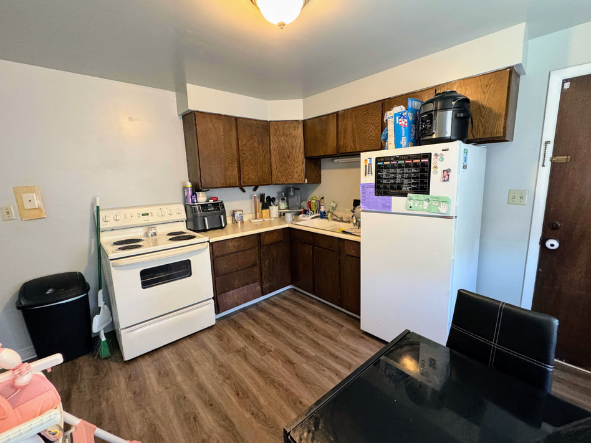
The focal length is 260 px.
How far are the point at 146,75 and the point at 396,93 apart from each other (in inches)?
85.9

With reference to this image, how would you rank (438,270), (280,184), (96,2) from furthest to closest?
(280,184) > (438,270) > (96,2)

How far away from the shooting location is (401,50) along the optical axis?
6.27ft

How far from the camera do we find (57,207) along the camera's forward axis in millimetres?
2226

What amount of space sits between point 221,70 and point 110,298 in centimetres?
223

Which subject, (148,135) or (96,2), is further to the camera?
(148,135)

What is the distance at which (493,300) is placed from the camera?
1045 millimetres

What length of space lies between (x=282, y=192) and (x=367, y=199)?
1.75 metres

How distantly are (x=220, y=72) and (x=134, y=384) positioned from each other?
99.2 inches

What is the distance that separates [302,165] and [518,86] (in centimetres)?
204

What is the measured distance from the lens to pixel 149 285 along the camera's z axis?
2.14 m

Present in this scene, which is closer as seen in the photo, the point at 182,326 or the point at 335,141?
the point at 182,326

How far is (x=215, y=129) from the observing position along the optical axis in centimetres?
269

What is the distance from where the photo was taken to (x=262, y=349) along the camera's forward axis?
2.18m

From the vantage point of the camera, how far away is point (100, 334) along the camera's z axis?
2178 mm

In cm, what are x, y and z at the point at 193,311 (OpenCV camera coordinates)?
(-93, 82, 239)

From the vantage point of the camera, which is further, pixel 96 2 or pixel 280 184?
pixel 280 184

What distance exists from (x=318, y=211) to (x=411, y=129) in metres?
1.69

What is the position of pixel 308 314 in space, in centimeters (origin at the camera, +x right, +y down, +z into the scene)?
(14, 97, 269)

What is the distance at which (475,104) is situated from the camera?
1816 mm

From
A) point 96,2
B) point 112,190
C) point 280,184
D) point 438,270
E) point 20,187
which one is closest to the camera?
point 96,2

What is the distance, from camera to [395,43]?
1806 millimetres

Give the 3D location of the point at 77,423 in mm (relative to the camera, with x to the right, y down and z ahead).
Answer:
(-920, 858, 1121)
